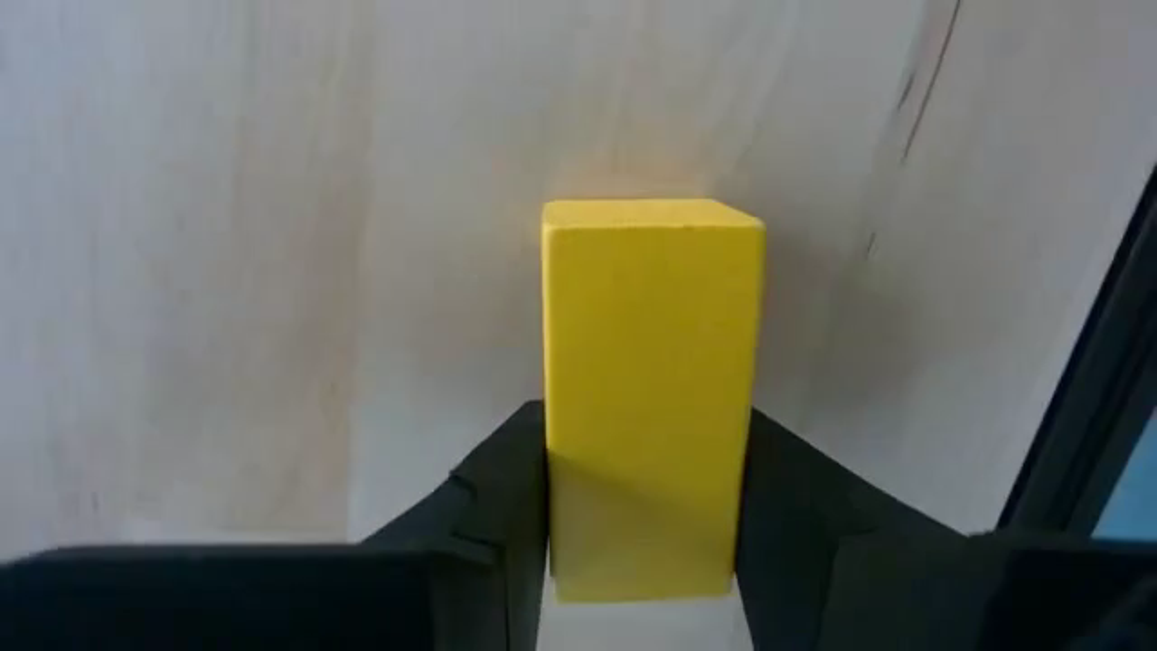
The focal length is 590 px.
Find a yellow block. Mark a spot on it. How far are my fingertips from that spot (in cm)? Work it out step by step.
Where the fingertips would meet: pixel (636, 433), depth: about 11.0 cm
Yellow block: pixel (653, 263), depth: about 7.5 cm
Ahead = object depth - fingertip depth = 7.5 - 11.0 = -3.5 cm
Right of the fingertips: about -0.1 cm
Down from the fingertips: about -2.8 cm
Total distance = sqrt(ahead^2 + right^2 + down^2) = sqrt((-3.5)^2 + (-0.1)^2 + (-2.8)^2) = 4.5 cm
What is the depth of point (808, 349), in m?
0.117
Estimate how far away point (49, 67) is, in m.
0.096
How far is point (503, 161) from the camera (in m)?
0.104
